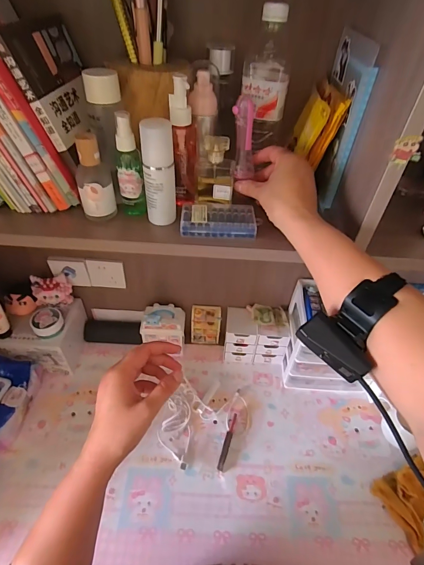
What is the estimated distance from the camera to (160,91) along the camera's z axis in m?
0.413

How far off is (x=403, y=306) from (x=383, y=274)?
0.124 feet

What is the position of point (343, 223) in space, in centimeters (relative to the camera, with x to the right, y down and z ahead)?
(18.1, -8.1, 44.9)

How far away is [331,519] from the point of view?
0.645 m

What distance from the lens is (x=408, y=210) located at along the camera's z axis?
1.676ft

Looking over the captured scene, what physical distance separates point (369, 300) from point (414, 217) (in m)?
0.277

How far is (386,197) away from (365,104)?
0.124m

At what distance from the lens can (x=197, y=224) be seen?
425mm

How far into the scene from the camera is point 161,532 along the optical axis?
2.035 ft

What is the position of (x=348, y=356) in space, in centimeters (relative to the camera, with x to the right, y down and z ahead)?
(12.7, 6.9, 30.2)

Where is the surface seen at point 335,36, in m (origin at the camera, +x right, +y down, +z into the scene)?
(0.173, -0.343, 0.455)

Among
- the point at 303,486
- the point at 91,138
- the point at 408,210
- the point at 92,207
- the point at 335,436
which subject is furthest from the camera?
the point at 335,436

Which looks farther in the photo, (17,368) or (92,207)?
(17,368)

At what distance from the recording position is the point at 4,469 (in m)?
0.676

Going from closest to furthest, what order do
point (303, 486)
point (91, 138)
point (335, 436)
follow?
point (91, 138), point (303, 486), point (335, 436)

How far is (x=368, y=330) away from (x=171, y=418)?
56.9 cm

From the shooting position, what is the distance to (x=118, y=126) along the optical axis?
0.382 m

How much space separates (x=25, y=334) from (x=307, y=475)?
2.322 feet

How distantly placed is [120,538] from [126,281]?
523 mm

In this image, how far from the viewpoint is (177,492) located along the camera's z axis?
26.12 inches

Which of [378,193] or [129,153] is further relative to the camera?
[129,153]

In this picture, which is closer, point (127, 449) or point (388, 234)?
point (127, 449)

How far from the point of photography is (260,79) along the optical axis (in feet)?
1.417
